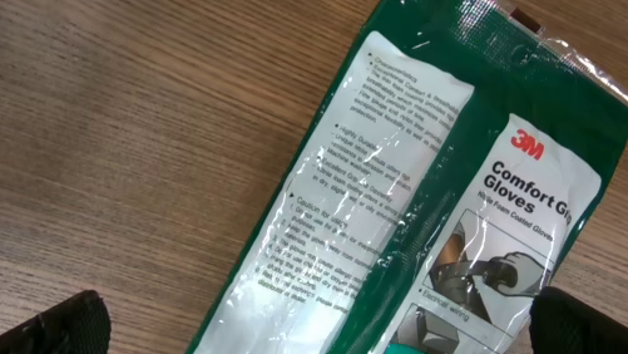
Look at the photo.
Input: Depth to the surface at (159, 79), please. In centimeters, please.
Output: 16.9
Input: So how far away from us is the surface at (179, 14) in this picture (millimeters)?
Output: 170
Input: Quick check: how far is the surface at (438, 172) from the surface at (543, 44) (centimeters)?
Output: 8.0
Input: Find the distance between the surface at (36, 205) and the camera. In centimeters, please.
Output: 16.4
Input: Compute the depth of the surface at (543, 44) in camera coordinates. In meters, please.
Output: 0.184
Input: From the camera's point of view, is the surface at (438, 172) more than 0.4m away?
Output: no
